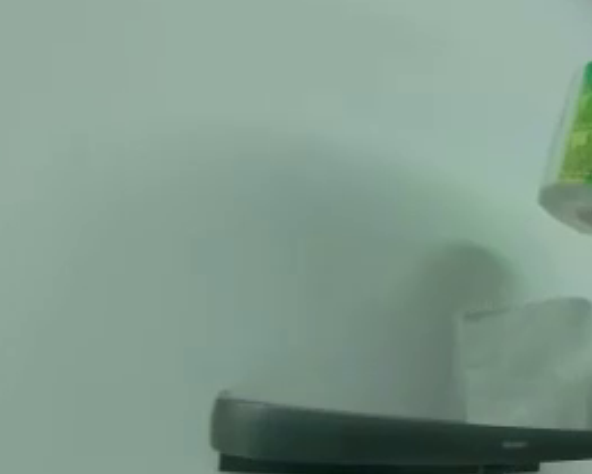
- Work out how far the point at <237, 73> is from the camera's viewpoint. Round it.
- 29 cm
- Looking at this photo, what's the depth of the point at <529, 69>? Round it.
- 40 cm
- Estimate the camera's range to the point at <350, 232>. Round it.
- 26 cm
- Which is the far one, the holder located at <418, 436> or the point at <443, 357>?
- the point at <443, 357>
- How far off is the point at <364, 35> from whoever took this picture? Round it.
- 34 cm
